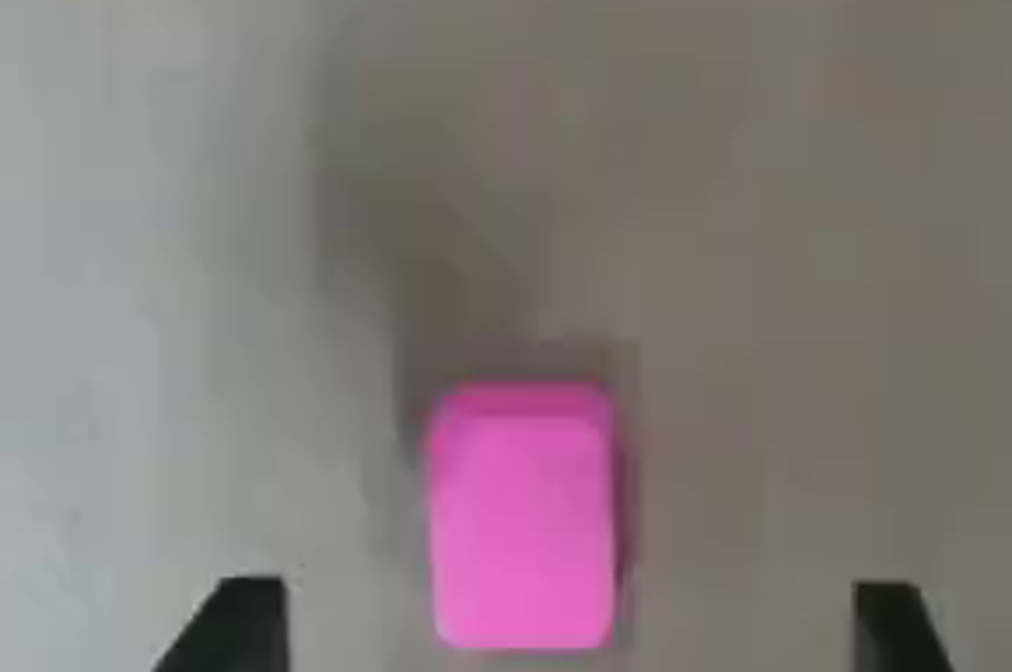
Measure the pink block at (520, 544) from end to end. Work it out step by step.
Actual size ≈ 3.4 cm
Endpoints: (520, 386), (520, 649)
Size in the image = 649 - 386 = 263 px
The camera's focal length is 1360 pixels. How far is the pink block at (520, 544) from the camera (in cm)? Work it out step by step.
Distance = focal length · actual size / size in the image = 1360 · 3.4 / 263 = 17.6 cm
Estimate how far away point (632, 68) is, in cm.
17.2
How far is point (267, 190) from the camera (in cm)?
17.7
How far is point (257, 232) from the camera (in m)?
0.178
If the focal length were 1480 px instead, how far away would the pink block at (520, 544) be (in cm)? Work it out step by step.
Distance = focal length · actual size / size in the image = 1480 · 3.4 / 263 = 19.1 cm
